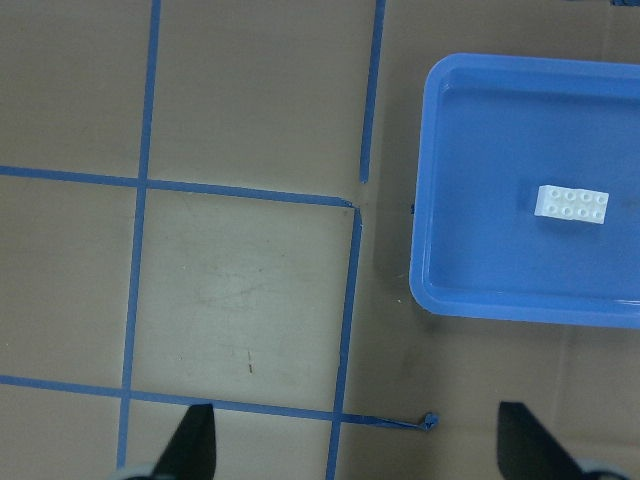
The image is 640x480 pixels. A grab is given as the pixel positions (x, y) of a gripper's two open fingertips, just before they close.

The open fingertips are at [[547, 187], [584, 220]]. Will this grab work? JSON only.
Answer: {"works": false, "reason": "too_narrow"}

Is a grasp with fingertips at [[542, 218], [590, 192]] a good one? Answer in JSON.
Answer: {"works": false, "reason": "too_narrow"}

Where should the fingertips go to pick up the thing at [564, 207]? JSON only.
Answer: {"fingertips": [[561, 228], [570, 179]]}

